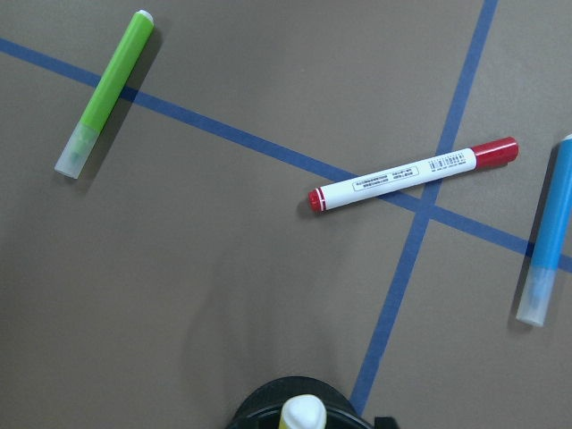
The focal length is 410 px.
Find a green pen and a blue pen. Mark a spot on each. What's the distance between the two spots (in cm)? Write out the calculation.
Green pen: pixel (78, 147), depth ≈ 28.1 cm
Blue pen: pixel (533, 307), depth ≈ 25.6 cm
Difference across the image ≈ 31.1 cm
Depth difference = 28.1 − 25.6 = 2.5 cm
Straight-line distance = √(difference across the image² + depth difference²) = √(31.1² + 2.5²) = 31.2 cm
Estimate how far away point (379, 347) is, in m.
0.259
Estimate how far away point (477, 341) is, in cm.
26.0
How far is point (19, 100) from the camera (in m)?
0.301
